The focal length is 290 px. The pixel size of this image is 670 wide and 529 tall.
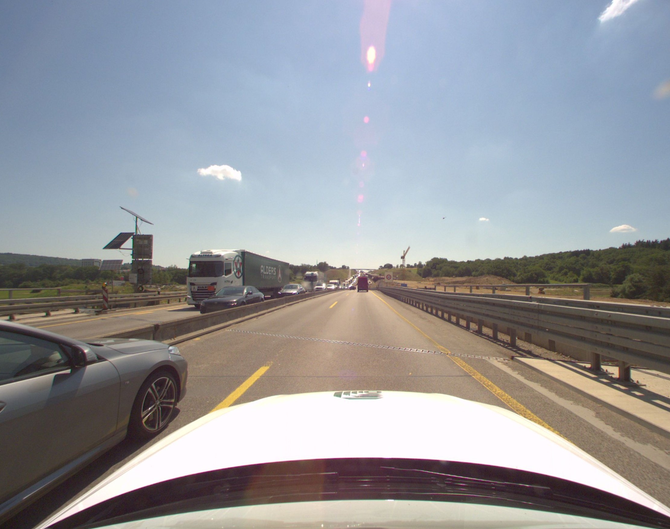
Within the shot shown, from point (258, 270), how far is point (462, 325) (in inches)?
704

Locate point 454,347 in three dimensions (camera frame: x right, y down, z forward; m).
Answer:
(2.76, 1.89, 6.54)

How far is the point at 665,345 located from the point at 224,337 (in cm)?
870

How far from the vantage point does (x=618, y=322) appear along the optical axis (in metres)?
3.75

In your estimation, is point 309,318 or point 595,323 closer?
point 595,323

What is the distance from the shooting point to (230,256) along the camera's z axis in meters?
19.8

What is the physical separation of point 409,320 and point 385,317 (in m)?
1.29

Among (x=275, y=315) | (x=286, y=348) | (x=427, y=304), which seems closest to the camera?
(x=286, y=348)

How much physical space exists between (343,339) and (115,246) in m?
18.9

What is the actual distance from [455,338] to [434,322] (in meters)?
3.40

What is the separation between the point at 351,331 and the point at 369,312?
6.06 metres

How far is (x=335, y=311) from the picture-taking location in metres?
15.7

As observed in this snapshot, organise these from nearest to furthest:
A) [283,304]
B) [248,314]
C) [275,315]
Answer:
[248,314] → [275,315] → [283,304]

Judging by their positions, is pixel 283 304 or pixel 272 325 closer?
pixel 272 325

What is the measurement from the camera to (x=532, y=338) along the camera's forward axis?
6.97 meters

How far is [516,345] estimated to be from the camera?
676 centimetres

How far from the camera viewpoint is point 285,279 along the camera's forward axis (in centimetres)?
3309

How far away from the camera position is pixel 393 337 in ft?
25.6

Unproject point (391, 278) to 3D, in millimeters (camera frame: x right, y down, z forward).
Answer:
(8425, 1991, 42577)

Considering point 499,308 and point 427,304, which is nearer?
point 499,308

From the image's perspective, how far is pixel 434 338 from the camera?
7.74m

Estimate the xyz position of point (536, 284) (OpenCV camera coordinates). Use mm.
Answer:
(5079, 504, 7073)

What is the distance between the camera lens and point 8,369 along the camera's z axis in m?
2.08
